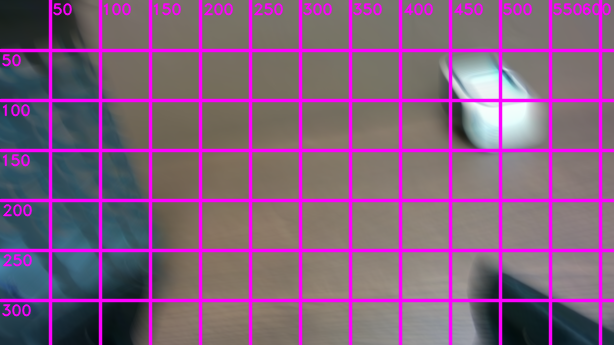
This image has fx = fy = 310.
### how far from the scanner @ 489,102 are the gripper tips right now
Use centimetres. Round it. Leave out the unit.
44

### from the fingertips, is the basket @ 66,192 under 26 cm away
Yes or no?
yes

